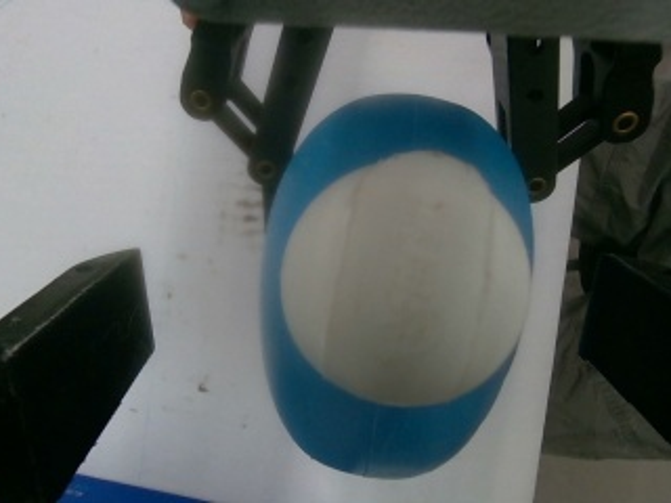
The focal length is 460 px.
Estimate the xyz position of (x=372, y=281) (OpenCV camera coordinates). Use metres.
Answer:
(0.004, 0.004, 0.054)

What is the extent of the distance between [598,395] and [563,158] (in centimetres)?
42.6

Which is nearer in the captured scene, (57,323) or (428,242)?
(428,242)

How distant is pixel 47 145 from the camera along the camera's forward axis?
1.158 feet

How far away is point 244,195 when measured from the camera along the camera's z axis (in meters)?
0.348

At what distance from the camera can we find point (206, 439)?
0.344 meters

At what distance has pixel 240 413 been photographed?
1.128ft

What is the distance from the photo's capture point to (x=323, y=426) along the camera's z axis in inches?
3.66

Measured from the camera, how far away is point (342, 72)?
13.70 inches

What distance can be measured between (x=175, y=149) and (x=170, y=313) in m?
0.127

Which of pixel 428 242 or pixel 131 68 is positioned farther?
pixel 131 68

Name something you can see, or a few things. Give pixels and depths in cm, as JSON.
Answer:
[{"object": "cap", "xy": [405, 277], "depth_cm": 5.4}]

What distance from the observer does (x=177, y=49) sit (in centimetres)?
35.2

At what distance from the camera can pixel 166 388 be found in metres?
0.346

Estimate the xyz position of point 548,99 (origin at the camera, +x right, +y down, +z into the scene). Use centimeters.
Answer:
(3.9, -2.8, 8.5)

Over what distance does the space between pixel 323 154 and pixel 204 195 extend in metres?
0.285

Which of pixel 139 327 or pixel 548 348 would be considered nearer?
pixel 139 327

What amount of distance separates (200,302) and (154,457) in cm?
12.5
